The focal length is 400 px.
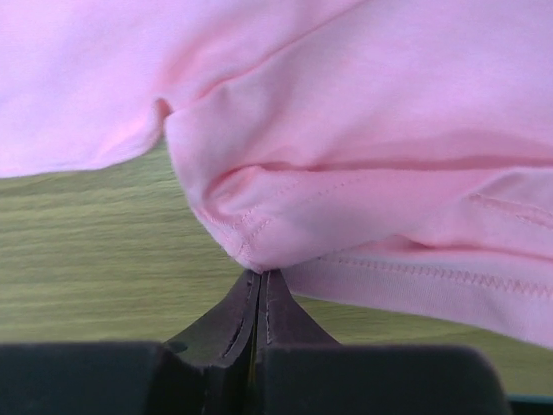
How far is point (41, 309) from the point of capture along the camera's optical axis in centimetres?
19.0

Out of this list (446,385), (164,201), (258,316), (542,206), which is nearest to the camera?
(446,385)

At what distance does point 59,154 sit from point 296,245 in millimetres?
90

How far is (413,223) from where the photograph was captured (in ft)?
0.408

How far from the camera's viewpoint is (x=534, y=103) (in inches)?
4.10

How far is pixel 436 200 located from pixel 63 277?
0.158 meters

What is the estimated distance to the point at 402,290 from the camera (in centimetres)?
13.9

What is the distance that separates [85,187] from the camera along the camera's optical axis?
14.7cm

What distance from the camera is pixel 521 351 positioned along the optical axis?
142 mm

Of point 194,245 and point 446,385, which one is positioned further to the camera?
point 194,245

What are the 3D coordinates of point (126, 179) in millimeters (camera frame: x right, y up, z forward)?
(-54, 10, 142)

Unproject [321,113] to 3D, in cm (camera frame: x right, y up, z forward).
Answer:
(1.3, 2.8, 11.7)

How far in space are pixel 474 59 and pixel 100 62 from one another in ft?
0.355

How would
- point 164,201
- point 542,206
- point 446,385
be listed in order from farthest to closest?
point 164,201, point 542,206, point 446,385

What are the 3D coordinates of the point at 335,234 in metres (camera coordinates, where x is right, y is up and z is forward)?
(0.019, -0.009, 0.130)

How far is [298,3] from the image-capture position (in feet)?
0.346

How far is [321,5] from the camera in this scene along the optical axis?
10.5 centimetres

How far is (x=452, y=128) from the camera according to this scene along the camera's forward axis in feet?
0.366

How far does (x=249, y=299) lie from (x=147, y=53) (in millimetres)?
79

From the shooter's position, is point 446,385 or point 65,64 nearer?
point 446,385

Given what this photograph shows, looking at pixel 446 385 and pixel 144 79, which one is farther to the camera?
pixel 144 79

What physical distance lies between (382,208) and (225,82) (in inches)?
2.40

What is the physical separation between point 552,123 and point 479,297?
0.060 meters
